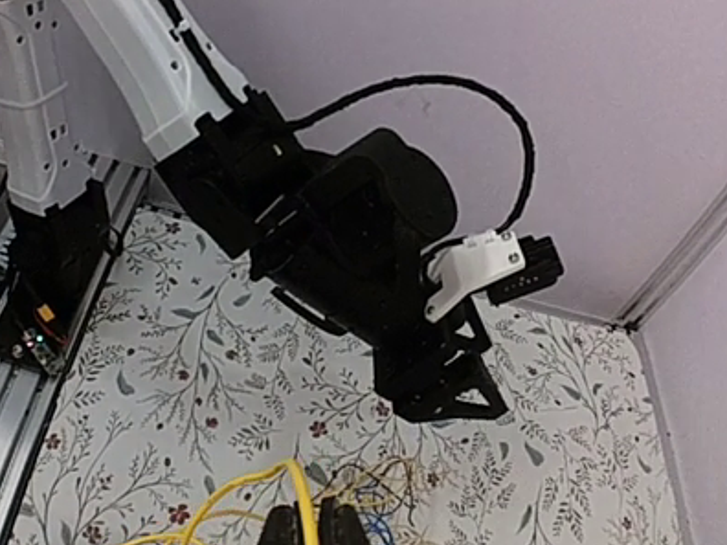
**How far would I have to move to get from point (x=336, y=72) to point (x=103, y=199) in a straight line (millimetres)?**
288 mm.

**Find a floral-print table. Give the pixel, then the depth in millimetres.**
(x=213, y=380), 598 mm

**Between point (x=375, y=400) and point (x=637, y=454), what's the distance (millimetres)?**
349 mm.

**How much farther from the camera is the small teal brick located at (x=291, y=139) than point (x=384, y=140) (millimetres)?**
I can't spot any small teal brick.

